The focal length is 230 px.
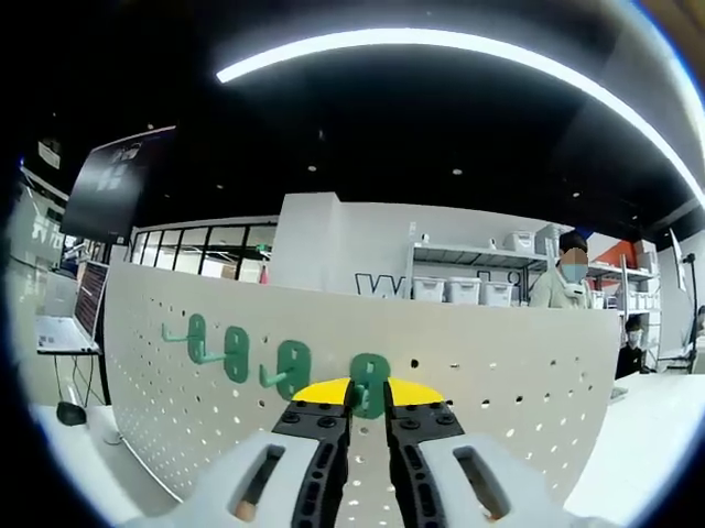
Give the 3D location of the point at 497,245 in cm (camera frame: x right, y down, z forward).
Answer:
(163.5, -30.9, 256.4)

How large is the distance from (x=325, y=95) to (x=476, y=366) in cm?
227.8

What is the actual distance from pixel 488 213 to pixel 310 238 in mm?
2304

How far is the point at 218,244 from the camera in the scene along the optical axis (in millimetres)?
3831

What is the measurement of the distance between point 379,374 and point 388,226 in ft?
9.215

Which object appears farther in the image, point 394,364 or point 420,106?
point 420,106

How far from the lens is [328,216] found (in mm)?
2814

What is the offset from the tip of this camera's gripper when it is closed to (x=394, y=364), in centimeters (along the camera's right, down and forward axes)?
(0.6, 0.2, 0.6)

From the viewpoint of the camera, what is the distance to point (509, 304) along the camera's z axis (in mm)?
1871

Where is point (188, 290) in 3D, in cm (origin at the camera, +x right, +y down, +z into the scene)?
(-16.3, 1.9, 17.0)

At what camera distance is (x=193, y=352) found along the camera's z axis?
0.157 metres

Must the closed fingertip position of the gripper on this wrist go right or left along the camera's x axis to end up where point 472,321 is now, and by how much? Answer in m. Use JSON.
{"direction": "right", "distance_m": 0.054}

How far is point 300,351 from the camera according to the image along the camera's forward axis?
0.470 ft

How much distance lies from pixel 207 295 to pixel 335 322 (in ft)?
0.385

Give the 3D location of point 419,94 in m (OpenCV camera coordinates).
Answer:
(0.451, -1.493, 1.514)

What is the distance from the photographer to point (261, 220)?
3.763m

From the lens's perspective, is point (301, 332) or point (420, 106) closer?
point (301, 332)

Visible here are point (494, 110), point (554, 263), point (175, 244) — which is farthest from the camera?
point (175, 244)

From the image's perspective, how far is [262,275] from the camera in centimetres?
251.1

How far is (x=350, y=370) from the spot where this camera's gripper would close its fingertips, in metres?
0.023

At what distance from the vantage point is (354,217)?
296.4 cm

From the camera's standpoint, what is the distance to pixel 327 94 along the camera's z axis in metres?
1.629

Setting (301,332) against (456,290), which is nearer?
(301,332)

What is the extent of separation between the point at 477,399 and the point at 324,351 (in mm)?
104

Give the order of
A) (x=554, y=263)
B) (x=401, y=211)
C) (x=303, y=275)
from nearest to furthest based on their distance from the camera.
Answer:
(x=554, y=263), (x=303, y=275), (x=401, y=211)

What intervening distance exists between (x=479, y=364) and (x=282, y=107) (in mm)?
2486

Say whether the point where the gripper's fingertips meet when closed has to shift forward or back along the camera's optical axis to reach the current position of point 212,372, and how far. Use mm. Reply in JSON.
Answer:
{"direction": "forward", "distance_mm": 23}
